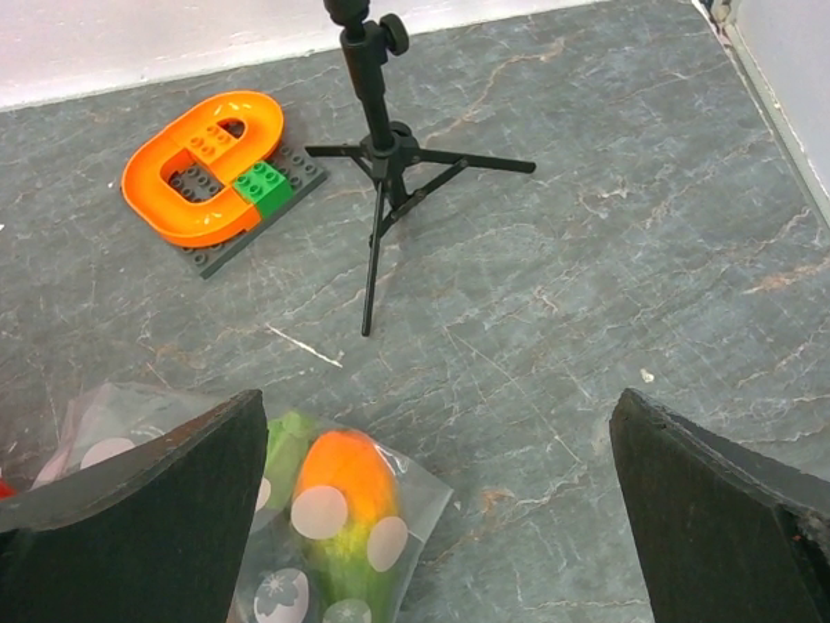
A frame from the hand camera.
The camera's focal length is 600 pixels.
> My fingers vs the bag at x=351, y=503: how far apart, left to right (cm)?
Left 4.3cm
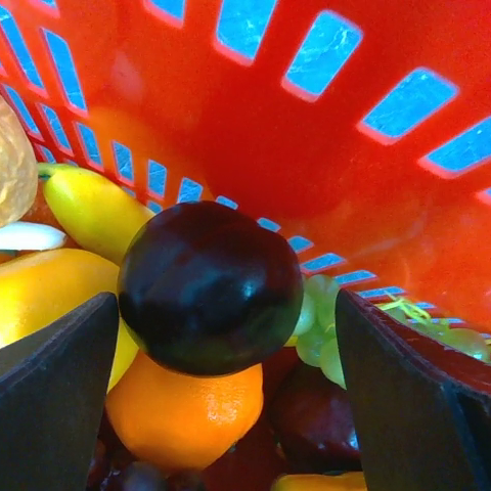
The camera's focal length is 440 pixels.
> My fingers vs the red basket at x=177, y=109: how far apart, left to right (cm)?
Left 1.2cm
